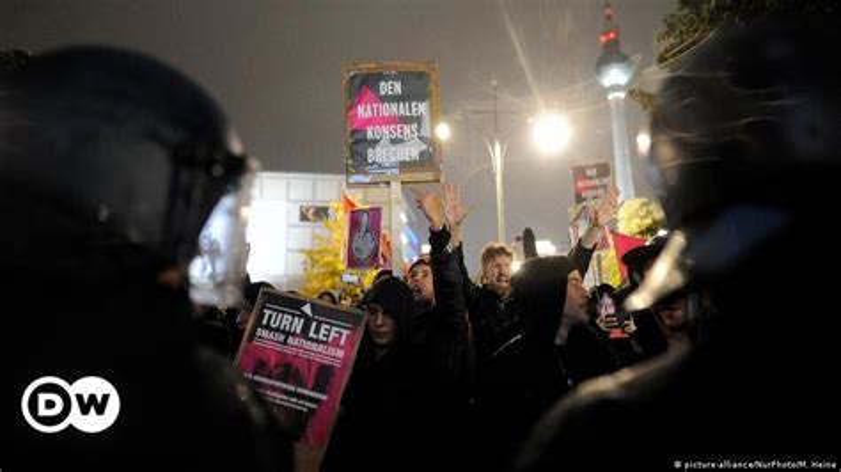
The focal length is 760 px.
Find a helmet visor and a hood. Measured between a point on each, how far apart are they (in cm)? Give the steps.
Helmet visor: at (222, 249), depth ≈ 134.0 cm
Hood: at (542, 297), depth ≈ 252.4 cm
Offset in the image plane ≈ 77.0 cm
Depth offset = 252.4 - 134.0 = 118.4 cm
Distance = √(offset in the image plane² + depth offset²) = √(77.0² + 118.4²) = 141.2 cm
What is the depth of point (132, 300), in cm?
109.8
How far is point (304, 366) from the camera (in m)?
2.444
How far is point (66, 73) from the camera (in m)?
1.208
